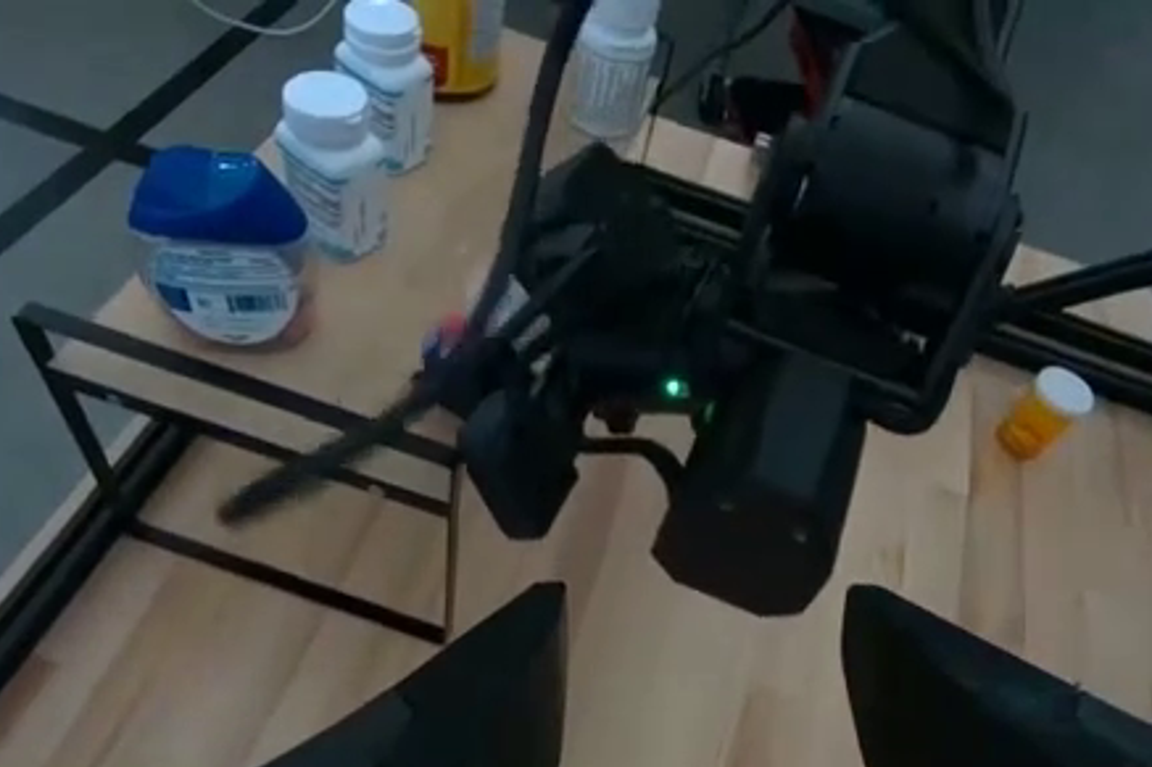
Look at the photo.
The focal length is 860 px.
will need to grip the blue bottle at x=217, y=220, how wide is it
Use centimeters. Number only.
7
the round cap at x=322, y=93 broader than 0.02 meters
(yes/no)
Yes.
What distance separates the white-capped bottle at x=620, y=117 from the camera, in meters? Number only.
0.56
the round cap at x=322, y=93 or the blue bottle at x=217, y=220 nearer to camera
blue bottle
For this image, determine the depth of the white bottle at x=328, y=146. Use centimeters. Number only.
41
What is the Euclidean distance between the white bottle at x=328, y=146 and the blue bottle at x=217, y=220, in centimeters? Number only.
8
